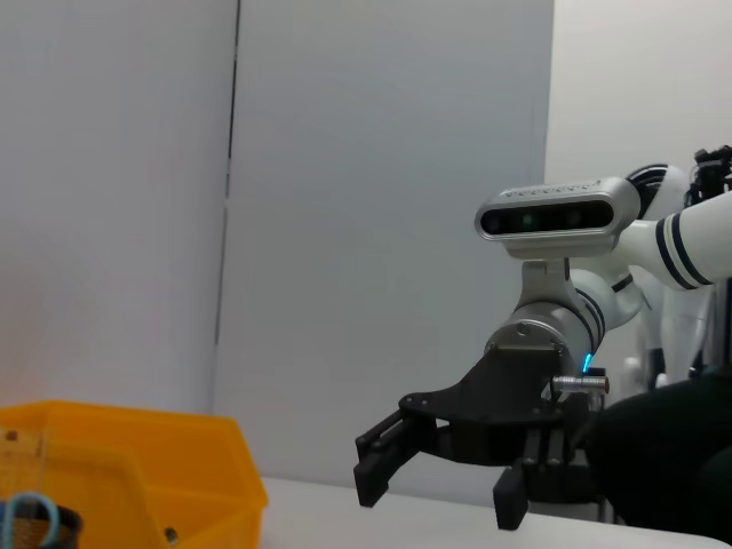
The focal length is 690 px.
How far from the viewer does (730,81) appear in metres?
2.647

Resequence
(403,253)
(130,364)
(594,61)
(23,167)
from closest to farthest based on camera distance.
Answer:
(23,167), (130,364), (403,253), (594,61)

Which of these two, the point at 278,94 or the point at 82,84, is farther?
the point at 278,94

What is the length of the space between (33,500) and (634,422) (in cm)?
91.1

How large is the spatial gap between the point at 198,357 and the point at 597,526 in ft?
1.623

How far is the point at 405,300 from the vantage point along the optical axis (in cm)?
83.4

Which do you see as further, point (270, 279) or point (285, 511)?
point (270, 279)

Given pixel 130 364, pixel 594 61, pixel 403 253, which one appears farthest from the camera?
pixel 594 61

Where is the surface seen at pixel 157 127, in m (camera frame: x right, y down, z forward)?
(-0.215, -0.161, 0.749)

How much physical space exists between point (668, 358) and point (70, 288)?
1.808 metres

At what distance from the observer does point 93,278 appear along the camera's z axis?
66.5 cm

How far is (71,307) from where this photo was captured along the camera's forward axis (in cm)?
63.9

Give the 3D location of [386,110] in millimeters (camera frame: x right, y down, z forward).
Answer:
(34, -203, 848)

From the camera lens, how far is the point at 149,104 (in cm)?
73.3

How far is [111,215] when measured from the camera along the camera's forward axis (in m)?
0.686

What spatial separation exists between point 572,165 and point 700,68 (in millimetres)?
584

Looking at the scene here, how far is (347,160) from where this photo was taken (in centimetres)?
86.0

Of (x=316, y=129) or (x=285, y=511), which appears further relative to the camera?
(x=316, y=129)

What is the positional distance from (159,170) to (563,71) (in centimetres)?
240.6

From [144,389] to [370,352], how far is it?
262mm

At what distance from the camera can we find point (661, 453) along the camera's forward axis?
1.016 metres

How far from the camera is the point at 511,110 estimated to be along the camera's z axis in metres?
0.806

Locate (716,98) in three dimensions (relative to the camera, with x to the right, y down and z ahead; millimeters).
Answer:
(1354, -676, 2659)
